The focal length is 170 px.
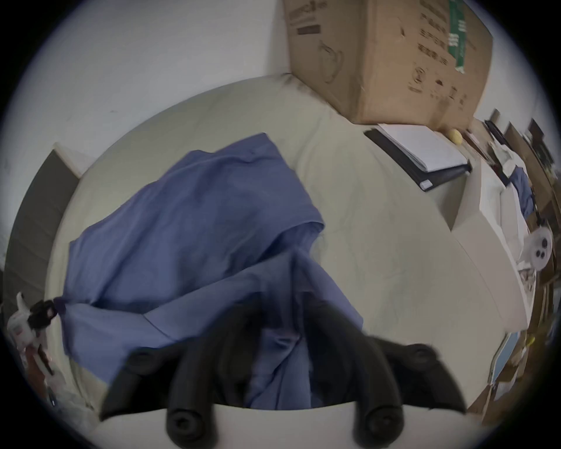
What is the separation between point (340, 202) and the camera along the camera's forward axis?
19.0cm

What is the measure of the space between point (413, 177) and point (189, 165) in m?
0.333

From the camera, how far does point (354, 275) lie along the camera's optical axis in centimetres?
14.9

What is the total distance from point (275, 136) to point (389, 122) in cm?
26.9

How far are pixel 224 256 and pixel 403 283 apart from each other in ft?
0.605

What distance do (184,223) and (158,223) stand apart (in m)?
0.047

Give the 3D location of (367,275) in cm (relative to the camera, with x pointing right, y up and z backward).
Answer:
(8.7, -5.1, -14.7)

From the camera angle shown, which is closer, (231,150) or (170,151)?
(231,150)

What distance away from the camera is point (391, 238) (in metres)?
0.161

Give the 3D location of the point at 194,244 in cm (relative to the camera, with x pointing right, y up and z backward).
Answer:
(-9.1, -2.1, -16.2)

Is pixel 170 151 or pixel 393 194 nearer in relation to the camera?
pixel 393 194

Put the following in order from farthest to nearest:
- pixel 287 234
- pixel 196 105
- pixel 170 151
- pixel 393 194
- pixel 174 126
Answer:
pixel 196 105
pixel 174 126
pixel 170 151
pixel 393 194
pixel 287 234

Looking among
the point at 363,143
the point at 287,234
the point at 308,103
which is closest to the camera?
the point at 287,234

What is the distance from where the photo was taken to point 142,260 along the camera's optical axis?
167 mm

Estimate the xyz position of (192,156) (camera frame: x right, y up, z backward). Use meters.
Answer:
(-0.132, 0.103, -0.215)

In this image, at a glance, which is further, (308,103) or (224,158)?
(308,103)

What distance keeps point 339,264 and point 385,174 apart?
0.158 m

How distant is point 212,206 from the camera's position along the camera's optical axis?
0.586 ft

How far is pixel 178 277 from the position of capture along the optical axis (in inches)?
5.84

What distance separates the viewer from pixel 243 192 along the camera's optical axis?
17.8 cm

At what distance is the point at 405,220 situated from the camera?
17.0 cm

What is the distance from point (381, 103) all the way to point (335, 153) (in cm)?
18.7

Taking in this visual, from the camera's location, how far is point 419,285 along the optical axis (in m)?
0.132
